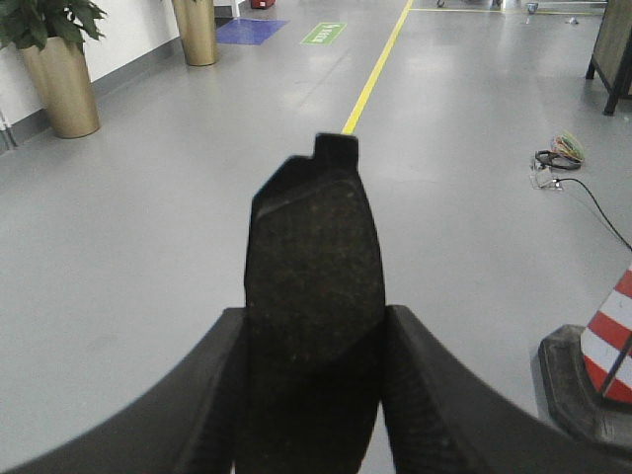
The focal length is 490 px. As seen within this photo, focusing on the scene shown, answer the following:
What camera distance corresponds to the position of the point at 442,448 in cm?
7.6

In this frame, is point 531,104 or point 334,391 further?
point 531,104

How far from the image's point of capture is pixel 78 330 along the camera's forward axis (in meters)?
1.525

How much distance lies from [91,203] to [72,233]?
0.742 feet

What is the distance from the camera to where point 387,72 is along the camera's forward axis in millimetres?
3499

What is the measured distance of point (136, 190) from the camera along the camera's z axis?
2233 millimetres

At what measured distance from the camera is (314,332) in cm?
11.3

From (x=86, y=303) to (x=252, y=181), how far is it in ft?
3.001

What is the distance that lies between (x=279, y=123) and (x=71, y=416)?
6.297ft

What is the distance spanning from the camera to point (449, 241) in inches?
73.07

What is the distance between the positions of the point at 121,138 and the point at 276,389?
2.849 metres

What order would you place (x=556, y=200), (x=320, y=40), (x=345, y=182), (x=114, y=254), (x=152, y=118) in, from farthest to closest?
(x=320, y=40) → (x=152, y=118) → (x=556, y=200) → (x=114, y=254) → (x=345, y=182)

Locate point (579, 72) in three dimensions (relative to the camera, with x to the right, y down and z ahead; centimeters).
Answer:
(183.5, -103.1, 339.6)

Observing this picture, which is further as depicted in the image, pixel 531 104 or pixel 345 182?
pixel 531 104

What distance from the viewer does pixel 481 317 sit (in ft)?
5.028

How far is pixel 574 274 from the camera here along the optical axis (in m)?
1.692

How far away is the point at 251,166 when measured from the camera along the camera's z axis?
7.849 ft

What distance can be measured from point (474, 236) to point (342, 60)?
231.4cm

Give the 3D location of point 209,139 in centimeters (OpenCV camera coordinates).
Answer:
(-57.0, -44.6, 266.7)

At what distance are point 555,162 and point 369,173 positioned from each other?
2.875ft

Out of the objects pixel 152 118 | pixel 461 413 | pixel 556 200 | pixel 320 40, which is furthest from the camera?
pixel 320 40

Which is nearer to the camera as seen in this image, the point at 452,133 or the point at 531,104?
the point at 452,133

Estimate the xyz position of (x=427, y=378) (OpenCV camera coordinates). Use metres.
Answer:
(0.021, 0.029, 0.089)
